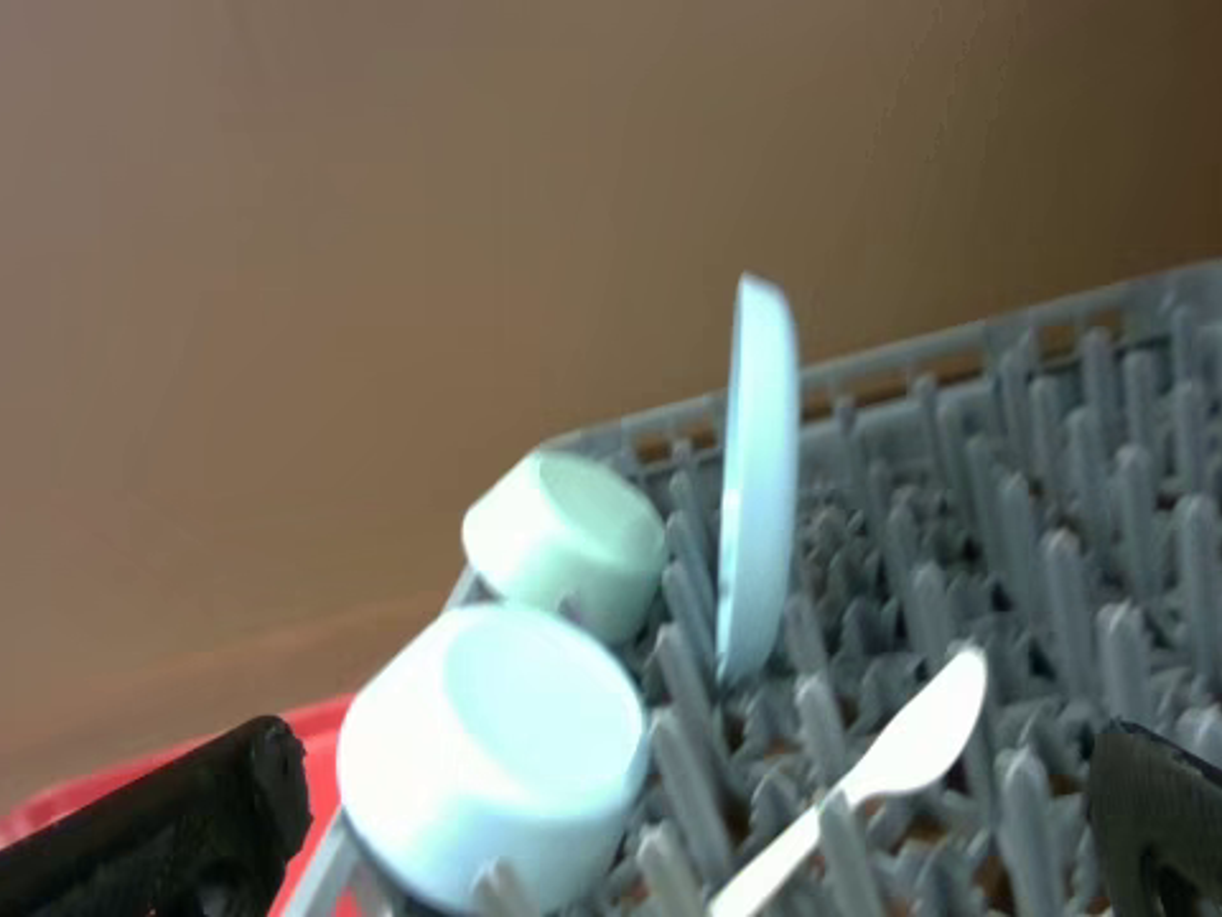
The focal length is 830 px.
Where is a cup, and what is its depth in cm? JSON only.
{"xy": [490, 755], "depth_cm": 27.4}
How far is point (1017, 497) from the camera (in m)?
0.372
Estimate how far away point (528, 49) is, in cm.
52.0
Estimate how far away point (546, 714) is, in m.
0.302
